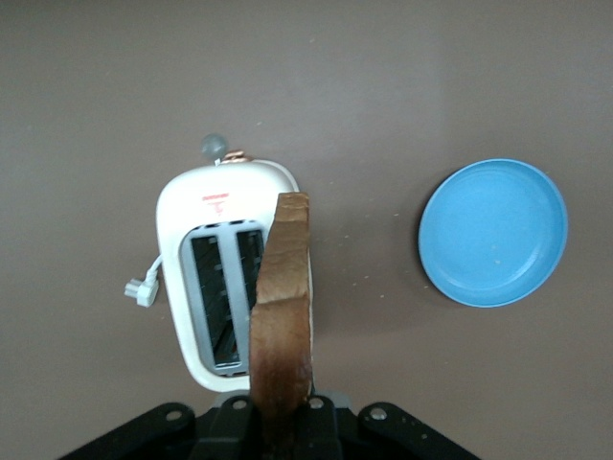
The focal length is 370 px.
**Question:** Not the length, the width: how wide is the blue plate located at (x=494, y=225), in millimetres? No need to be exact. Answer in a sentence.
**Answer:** To fit around the blue plate located at (x=494, y=225), the fingers should spread 197 millimetres.

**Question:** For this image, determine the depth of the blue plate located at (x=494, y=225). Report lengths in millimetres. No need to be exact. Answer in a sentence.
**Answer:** The blue plate located at (x=494, y=225) appears at a camera distance of 498 millimetres.

